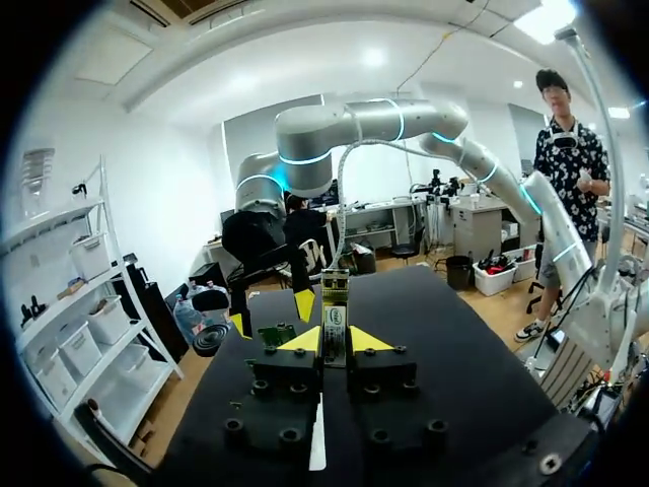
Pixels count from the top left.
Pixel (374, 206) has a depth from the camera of 2.6 meters.
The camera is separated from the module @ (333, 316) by 0.1 meters.
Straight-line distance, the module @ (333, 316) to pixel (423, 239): 2.8 meters.
